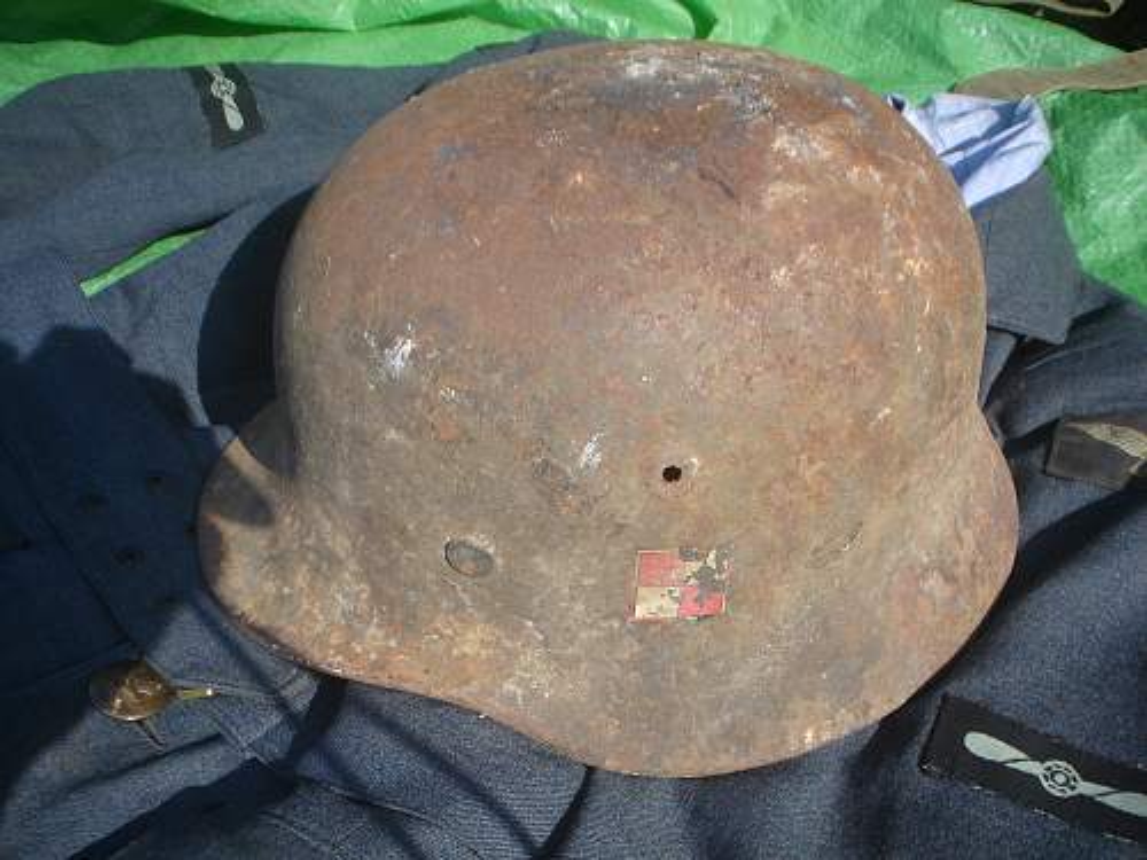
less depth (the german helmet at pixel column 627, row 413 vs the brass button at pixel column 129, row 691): the german helmet
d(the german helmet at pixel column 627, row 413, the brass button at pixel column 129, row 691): 23.2 centimeters
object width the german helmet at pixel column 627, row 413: 24.6 centimeters
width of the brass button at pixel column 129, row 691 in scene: 2.2 centimeters
